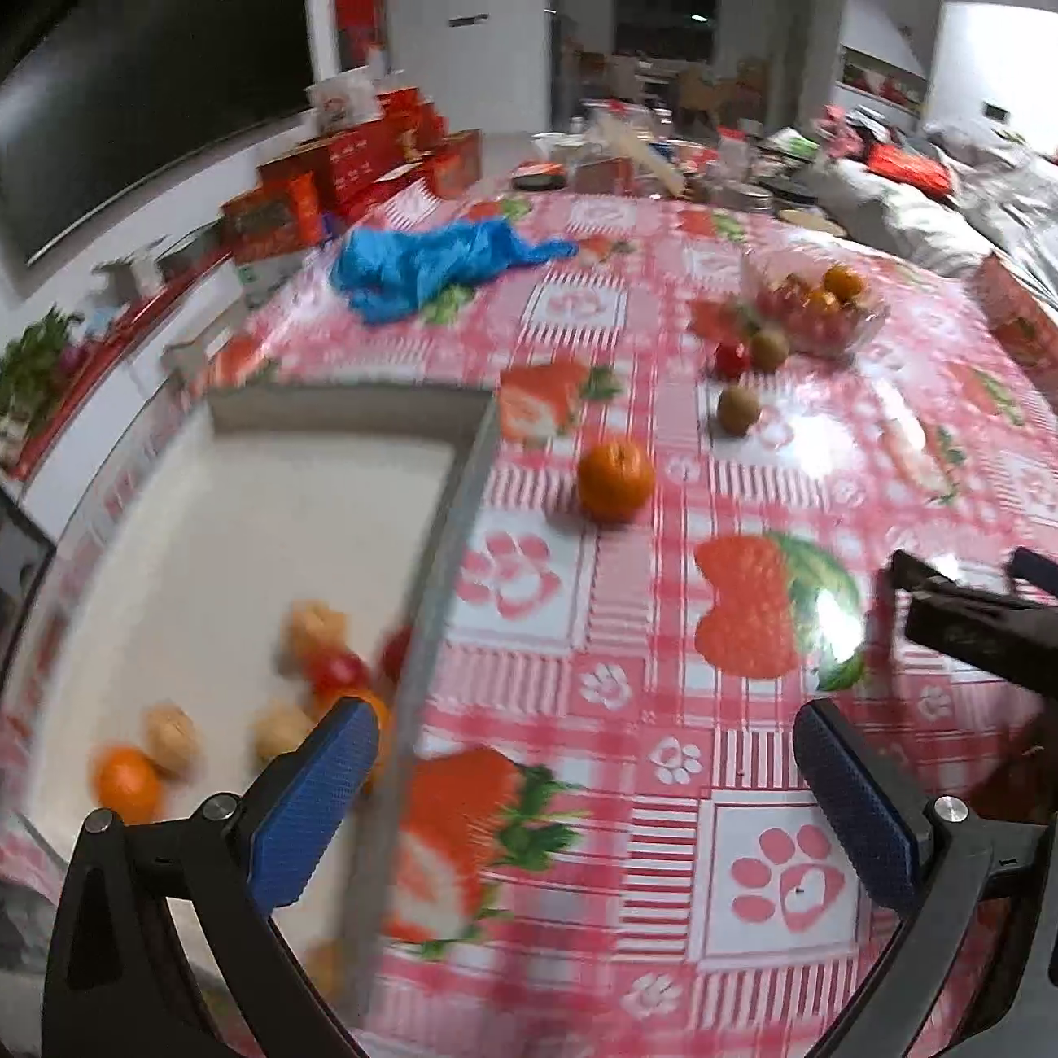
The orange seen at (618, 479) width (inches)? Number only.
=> 1.4
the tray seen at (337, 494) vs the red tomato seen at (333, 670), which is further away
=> tray
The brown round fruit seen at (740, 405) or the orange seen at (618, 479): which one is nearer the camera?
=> orange
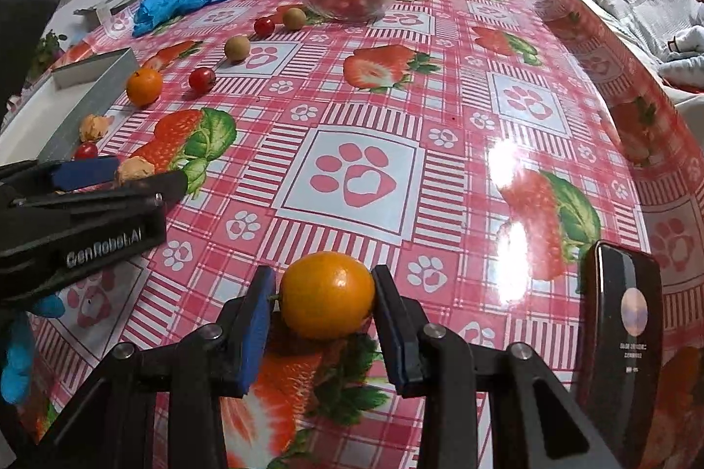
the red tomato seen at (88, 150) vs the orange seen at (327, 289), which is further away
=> red tomato
